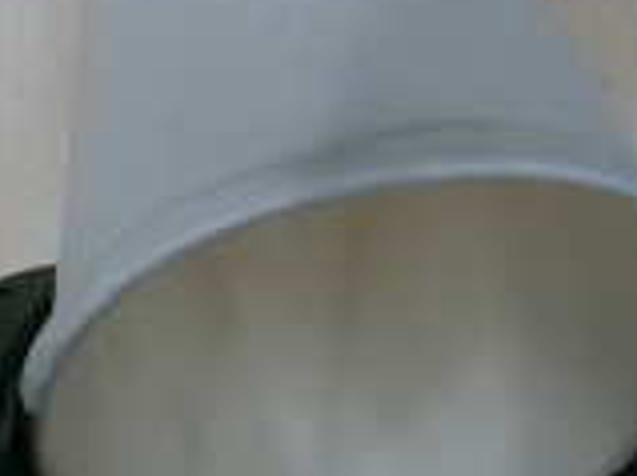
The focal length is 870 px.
In the real scene, point <18, 10> and point <578, 102> are separated by 15 cm, point to point.
Judging by eye, point <442, 98> is 6 cm from the camera.
Of point <362, 30> and point <70, 38>, the one with the larger depth is point <70, 38>.
The direct distance between point <70, 38> and point <442, 98> works out to 14 cm.
